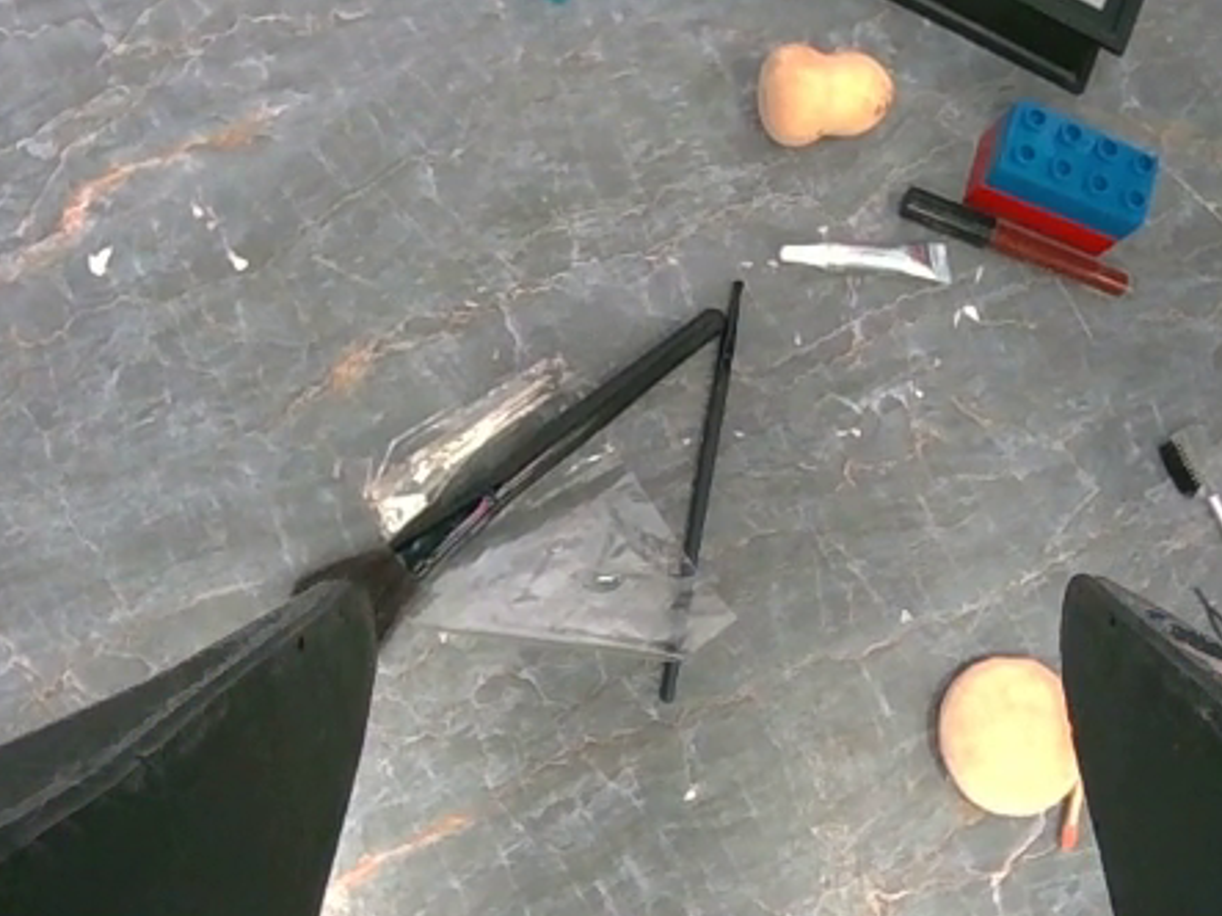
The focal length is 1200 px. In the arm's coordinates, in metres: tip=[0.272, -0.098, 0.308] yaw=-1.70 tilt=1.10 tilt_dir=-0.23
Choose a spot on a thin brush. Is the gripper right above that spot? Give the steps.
Thin brush: at (1176, 456)
Going straight down, the gripper lands at: (574, 671)
Offset right in the picture ≈ 0.248 m
Offset up in the picture ≈ 0.087 m
Picture right, in the arm's axes = (cos(yaw), sin(yaw)) = (cos(-1.70), sin(-1.70)) = (-0.129, -0.992)
Picture up, in the arm's axes = (-sin(yaw), cos(yaw)) = (0.992, -0.129)
Move = offset right × picture right + offset up × picture up = 0.248 × (-0.129, -0.992) + 0.087 × (0.992, -0.129) = (0.054, -0.257) m
Goal = tip + move = (0.272, -0.098) + (0.054, -0.257) = (0.326, -0.355) m
Distance to move = √(0.054² + (-0.257)²) = 0.263 m
Lined up (within 0.02 m)? 0.263 ≥ 0.02, so no
